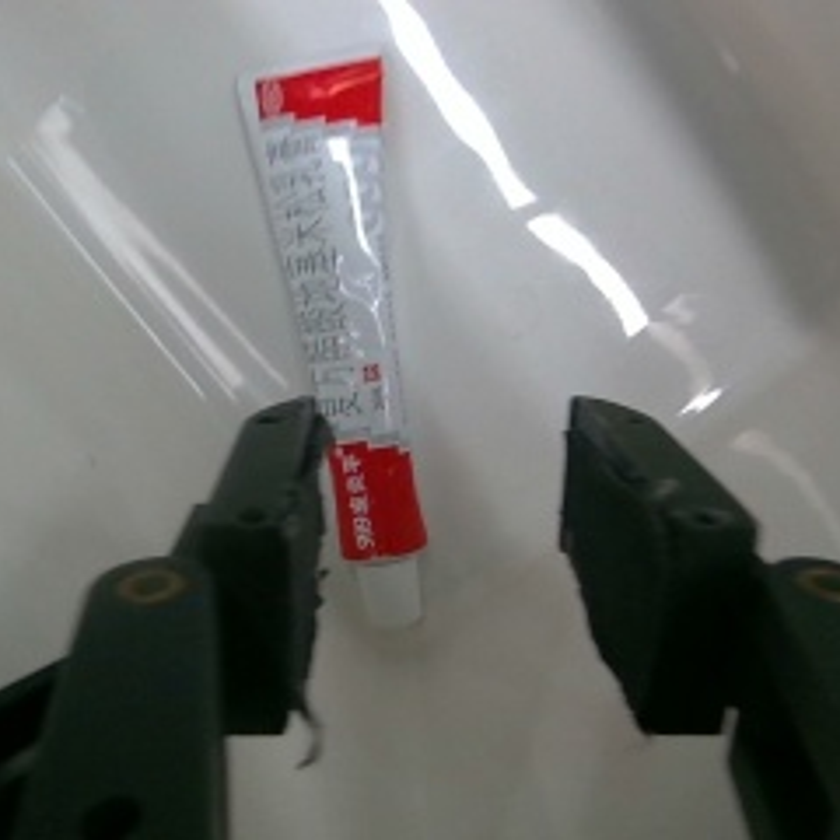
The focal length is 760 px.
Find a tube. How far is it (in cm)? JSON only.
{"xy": [344, 351], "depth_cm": 18.2}
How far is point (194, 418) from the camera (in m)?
0.19
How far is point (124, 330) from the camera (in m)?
0.19
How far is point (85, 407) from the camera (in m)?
0.19
